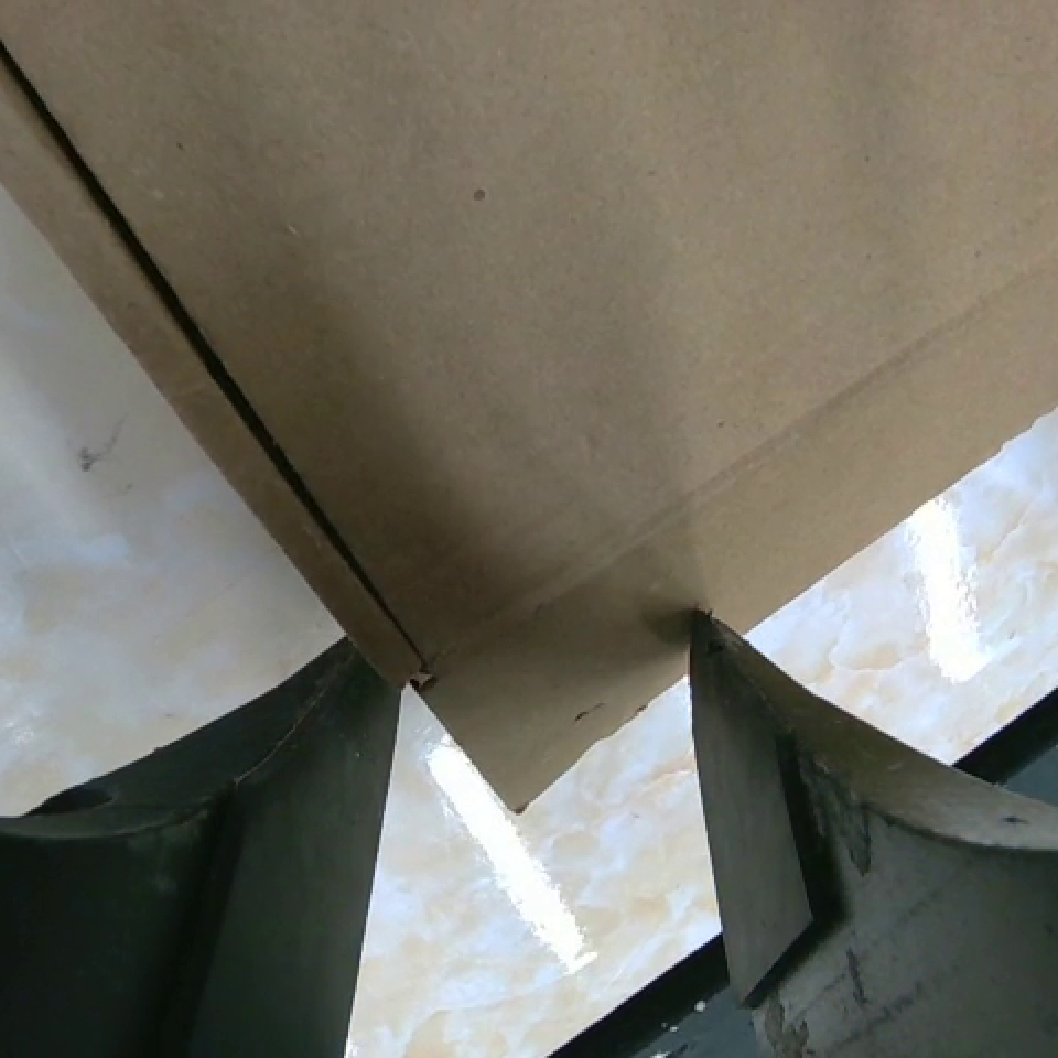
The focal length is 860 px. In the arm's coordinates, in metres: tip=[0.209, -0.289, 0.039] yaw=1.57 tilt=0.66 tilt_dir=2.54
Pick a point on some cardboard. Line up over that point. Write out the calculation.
Cardboard: at (605, 309)
Going straight down, the gripper lands at: (541, 641)
Offset right in the image ~ -0.004 m
Offset up in the image ~ 0.058 m
Image right, in the arm's axes = (cos(yaw), sin(yaw)) = (cos(1.57), sin(1.57)) = (0.001, 1.000)
Image up, in the arm's axes = (-sin(yaw), cos(yaw)) = (-1.000, 0.001)
Move = offset right * image right + offset up * image up = -0.004 * (0.001, 1.000) + 0.058 * (-1.000, 0.001) = (-0.058, -0.004) m
Target = tip + move = (0.209, -0.289) + (-0.058, -0.004) = (0.151, -0.293) m
Length of the move = sqrt((-0.058)**2 + (-0.004)**2) = 0.058 m
Lined up before moving (within 0.02 m)? 0.058 >= 0.02, so no
